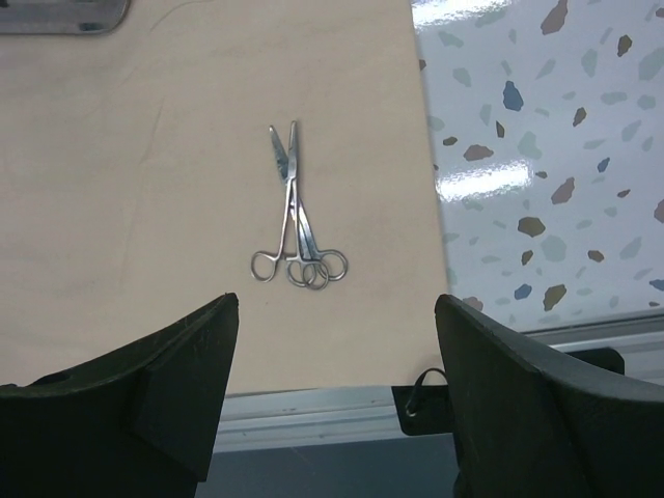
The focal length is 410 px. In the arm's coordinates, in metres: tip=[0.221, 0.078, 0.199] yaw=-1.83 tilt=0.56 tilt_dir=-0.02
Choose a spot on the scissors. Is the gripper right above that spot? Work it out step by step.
Scissors: pixel (305, 223)
Spot straight below the gripper: (372, 200)
Offset right in the image: about -0.055 m
Offset up in the image: about -0.021 m
Image right, in the arm's axes = (cos(yaw), sin(yaw)) = (cos(-1.83), sin(-1.83)) = (-0.256, -0.967)
Image up, in the arm's axes = (-sin(yaw), cos(yaw)) = (0.967, -0.256)
Move = offset right * image right + offset up * image up = -0.055 * (-0.256, -0.967) + (-0.021) * (0.967, -0.256) = (-0.006, 0.059) m
Target = tip + move = (0.221, 0.078) + (-0.006, 0.059) = (0.215, 0.137) m
Distance to move = sqrt((-0.006)^2 + 0.059^2) = 0.059 m
Lined up (within 0.02 m)? 0.059 >= 0.02, so no
